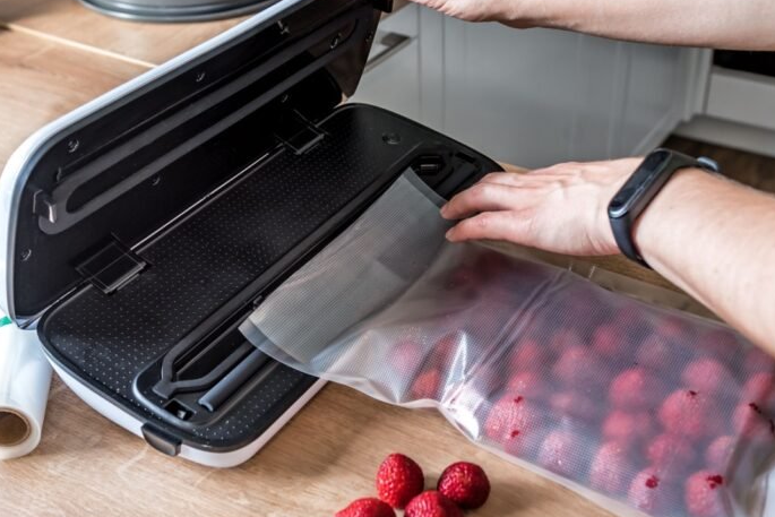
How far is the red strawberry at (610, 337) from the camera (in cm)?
87.1
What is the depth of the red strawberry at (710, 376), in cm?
83.0
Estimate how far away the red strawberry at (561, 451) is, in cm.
78.6
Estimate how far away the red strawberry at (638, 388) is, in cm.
81.9
